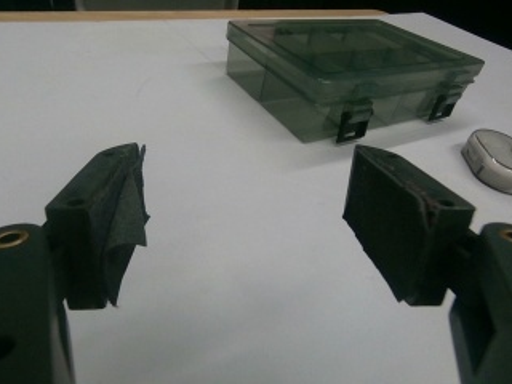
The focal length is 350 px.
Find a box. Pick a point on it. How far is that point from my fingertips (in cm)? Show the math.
Where the fingertips would meet: at (244, 177), depth ≈ 10.8 cm
Box: at (344, 76), depth ≈ 24.1 cm
Forward = object depth - fingertip depth = 24.1 - 10.8 = 13.3 cm
Right of the fingertips ≈ 7.6 cm
Down from the fingertips ≈ -7.7 cm
Total distance = √(forward² + right² + down²) = √(13.3² + 7.6² + (-7.7)²) = 17.1 cm
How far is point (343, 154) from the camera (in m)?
0.26
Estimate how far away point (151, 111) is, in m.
0.27
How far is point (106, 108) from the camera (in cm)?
26.0
